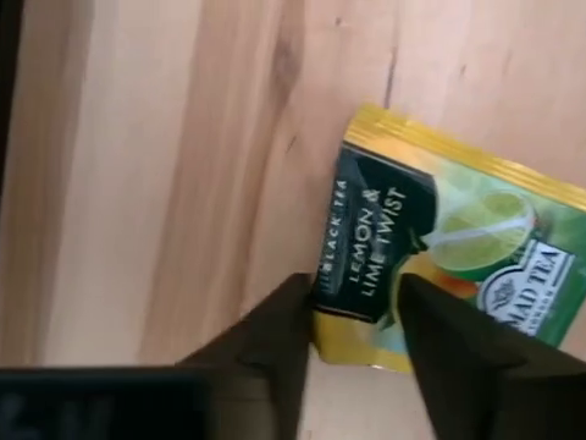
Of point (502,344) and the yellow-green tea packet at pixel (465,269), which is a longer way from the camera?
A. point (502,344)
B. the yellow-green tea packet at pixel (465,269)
B
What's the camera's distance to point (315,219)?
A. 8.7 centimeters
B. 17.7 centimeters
A
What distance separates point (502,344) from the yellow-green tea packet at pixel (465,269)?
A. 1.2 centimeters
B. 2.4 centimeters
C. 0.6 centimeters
B
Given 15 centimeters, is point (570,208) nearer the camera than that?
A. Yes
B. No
A
